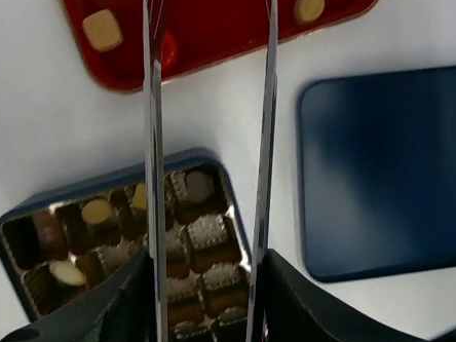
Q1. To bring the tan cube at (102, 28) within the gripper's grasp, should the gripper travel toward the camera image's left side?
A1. Yes

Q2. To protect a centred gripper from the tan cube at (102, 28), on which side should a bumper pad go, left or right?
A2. Left

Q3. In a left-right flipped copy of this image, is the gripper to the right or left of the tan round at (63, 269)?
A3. Left

